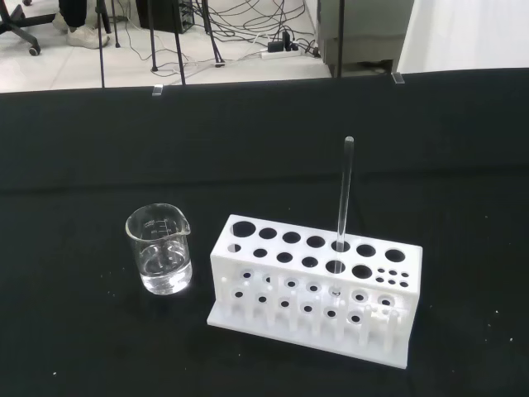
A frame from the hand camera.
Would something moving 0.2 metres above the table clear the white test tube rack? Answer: yes
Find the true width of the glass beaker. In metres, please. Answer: 0.062 metres
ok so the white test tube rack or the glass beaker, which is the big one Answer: the white test tube rack
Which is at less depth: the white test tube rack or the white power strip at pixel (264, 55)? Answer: the white test tube rack
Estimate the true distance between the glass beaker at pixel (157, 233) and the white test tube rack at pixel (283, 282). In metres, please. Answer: 0.184 metres
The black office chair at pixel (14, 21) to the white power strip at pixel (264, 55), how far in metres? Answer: 1.588 metres
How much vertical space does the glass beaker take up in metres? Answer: 0.099 metres
